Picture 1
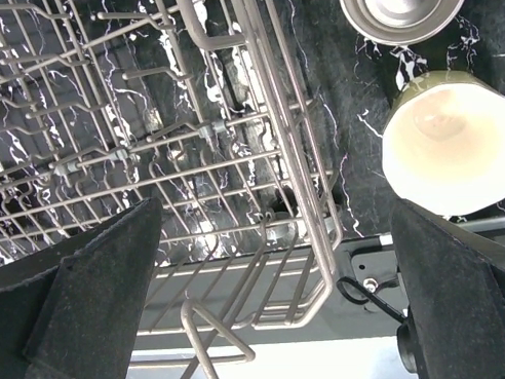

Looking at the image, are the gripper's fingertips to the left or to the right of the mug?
Left.
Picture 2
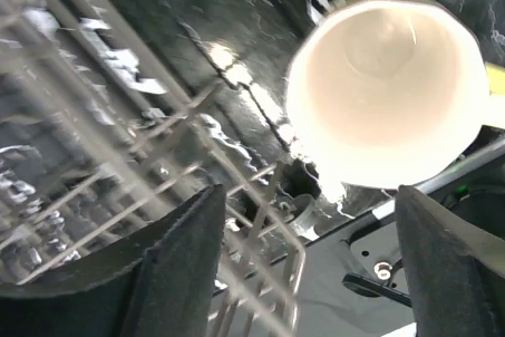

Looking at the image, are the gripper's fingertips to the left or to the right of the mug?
Left.
